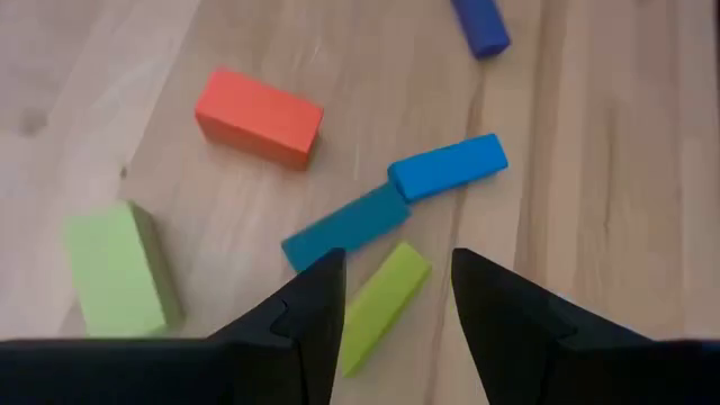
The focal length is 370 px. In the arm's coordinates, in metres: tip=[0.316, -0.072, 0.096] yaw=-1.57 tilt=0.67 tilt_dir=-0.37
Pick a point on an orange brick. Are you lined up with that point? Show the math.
Orange brick: pixel (255, 118)
Spot straight below the gripper: (330, 287)
Error right in the image ≈ -0.047 m
Error up in the image ≈ 0.082 m
Image right, in the arm's axes = (cos(yaw), sin(yaw)) = (cos(-1.57), sin(-1.57)) = (0.001, -1.000)
Image up, in the arm's axes = (-sin(yaw), cos(yaw)) = (1.000, 0.001)
Move = error right × image right + error up × image up = -0.047 × (0.001, -1.000) + 0.082 × (1.000, 0.001) = (0.082, 0.047) m
Goal = tip + move = (0.316, -0.072) + (0.082, 0.047) = (0.398, -0.025) m
Distance to move = √(0.082² + 0.047²) = 0.095 m
Lined up (within 0.02 m)? 0.095 ≥ 0.02, so no
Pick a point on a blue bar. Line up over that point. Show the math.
Blue bar: pixel (378, 212)
Spot straight below the gripper: (330, 287)
Error right in the image ≈ 0.023 m
Error up in the image ≈ 0.041 m
Image right, in the arm's axes = (cos(yaw), sin(yaw)) = (cos(-1.57), sin(-1.57)) = (0.001, -1.000)
Image up, in the arm's axes = (-sin(yaw), cos(yaw)) = (1.000, 0.001)
Move = error right × image right + error up × image up = 0.023 × (0.001, -1.000) + 0.041 × (1.000, 0.001) = (0.041, -0.023) m
Goal = tip + move = (0.316, -0.072) + (0.041, -0.023) = (0.357, -0.095) m
Distance to move = √(0.041² + (-0.023)²) = 0.047 m
Lined up to begin with (within 0.02 m)? 0.047 ≥ 0.02, so no
